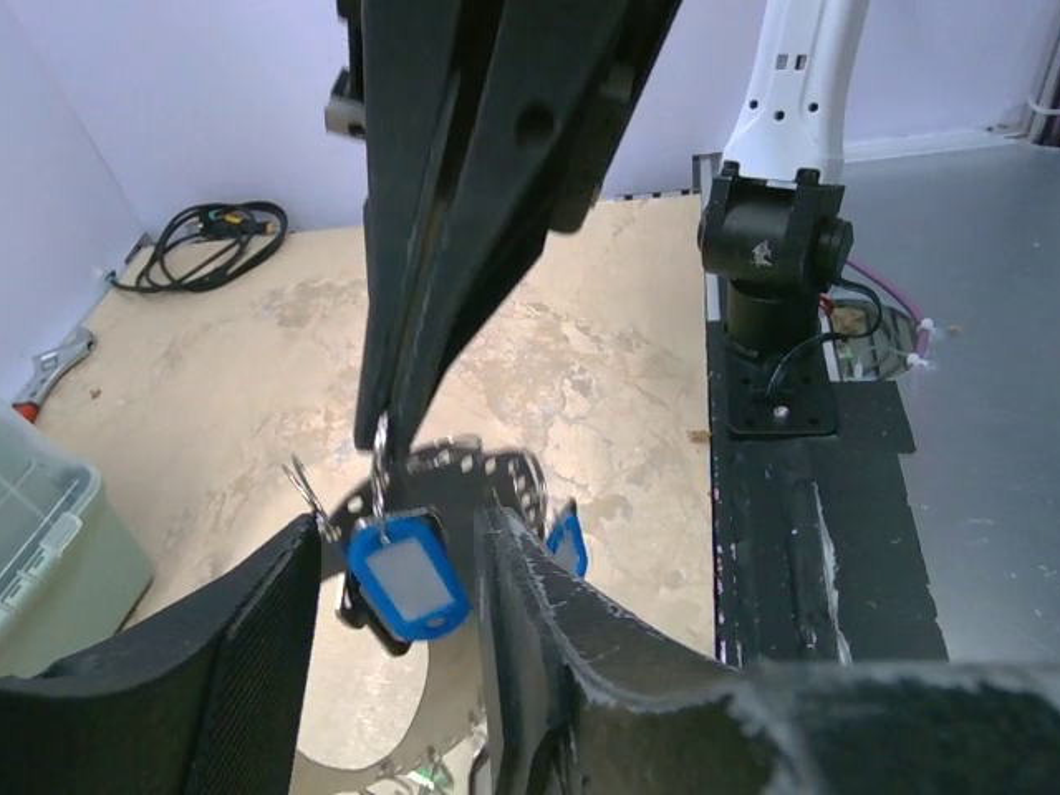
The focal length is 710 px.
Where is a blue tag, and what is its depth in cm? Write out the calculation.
Location: (401, 567)
Opposite edges: (365, 595), (447, 560)
Span in the image = sqrt((447 - 365)^2 + (595 - 560)^2) = 89 px
Physical span: about 2.3 cm
Distance from the camera = focal length * physical span / span in the image = 710 * 2.3 / 89 = 18.3 cm
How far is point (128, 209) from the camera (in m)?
0.971
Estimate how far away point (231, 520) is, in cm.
56.5
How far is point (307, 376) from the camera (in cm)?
67.0
